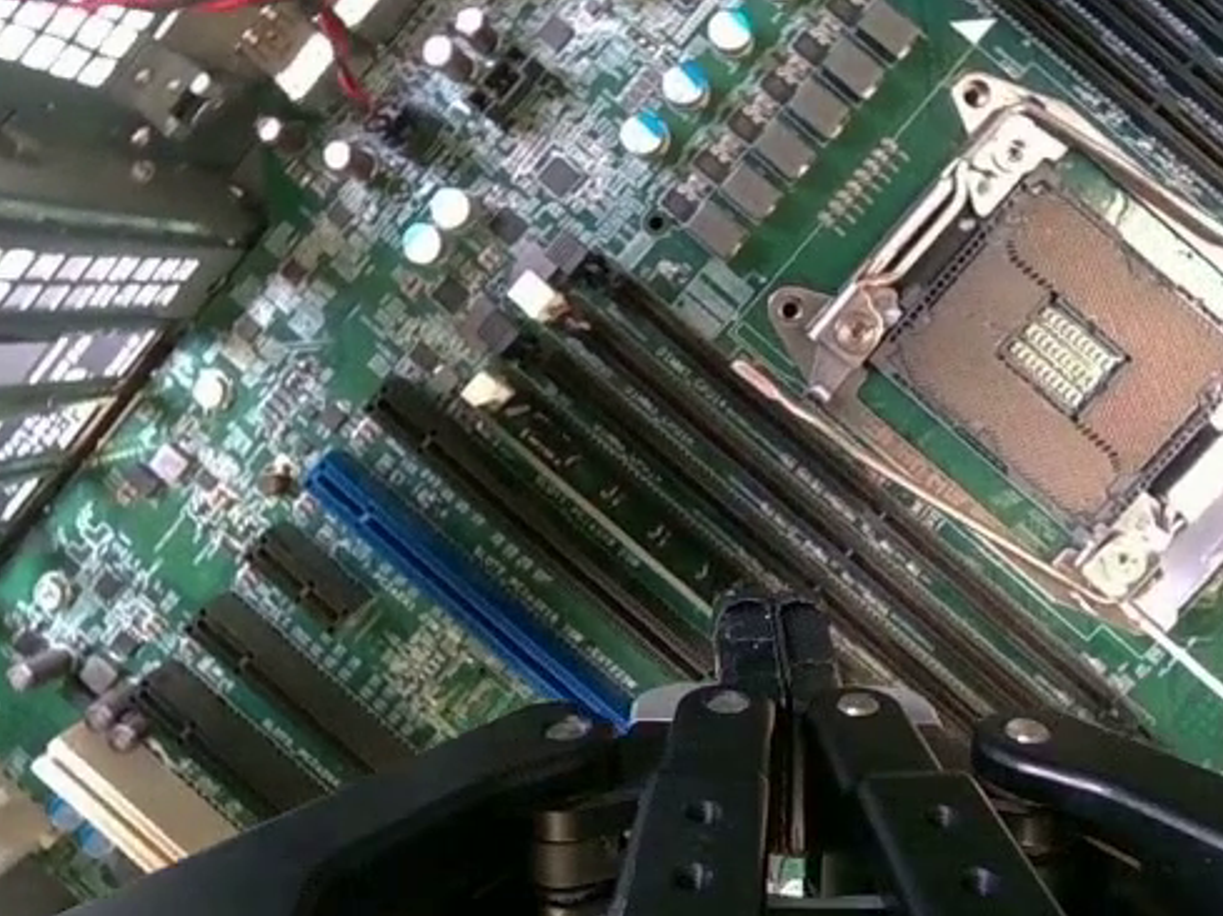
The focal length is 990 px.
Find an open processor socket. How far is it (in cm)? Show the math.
Location: (1076, 349)
Endpoints: (993, 460), (1181, 197)
Size in the image = √((1181 - 993)² + (460 - 197)²) = 323 px
Physical size ≈ 6.4 cm
Distance from the camera = focal length × physical size / size in the image = 990 × 6.4 / 323 = 19.6 cm
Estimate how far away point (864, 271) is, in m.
0.195
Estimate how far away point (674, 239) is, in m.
0.201
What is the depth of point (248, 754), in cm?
20.7
